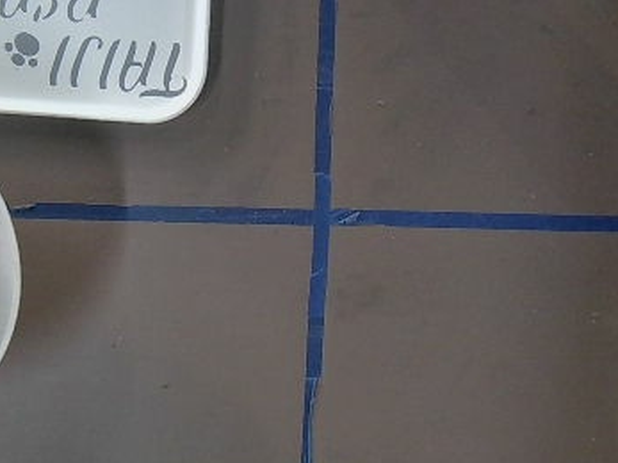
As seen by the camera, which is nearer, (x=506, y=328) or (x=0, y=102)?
(x=0, y=102)

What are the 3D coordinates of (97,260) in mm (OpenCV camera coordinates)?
(-129, 18, 497)

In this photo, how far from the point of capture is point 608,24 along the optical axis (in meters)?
0.51

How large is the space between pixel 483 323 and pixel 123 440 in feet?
0.78

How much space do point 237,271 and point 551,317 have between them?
19.7cm

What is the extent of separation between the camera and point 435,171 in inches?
19.97

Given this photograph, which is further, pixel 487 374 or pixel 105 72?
pixel 487 374

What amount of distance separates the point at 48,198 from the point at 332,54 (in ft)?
0.62

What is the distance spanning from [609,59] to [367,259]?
184 millimetres

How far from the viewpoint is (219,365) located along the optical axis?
510 millimetres

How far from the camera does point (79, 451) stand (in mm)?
507

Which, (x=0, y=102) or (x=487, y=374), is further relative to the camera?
(x=487, y=374)

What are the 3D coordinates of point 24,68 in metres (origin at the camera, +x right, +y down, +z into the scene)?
(-0.167, -0.095, 0.482)

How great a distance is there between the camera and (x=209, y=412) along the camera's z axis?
0.51m

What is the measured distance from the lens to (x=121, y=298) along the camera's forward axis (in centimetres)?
50.0

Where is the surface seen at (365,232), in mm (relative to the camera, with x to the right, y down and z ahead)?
(34, 1, 508)

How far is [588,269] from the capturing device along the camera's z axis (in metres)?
0.52

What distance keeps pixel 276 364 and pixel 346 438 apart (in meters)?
0.07

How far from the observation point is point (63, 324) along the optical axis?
498mm

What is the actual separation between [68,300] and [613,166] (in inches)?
13.39

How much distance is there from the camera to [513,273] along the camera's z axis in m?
0.52
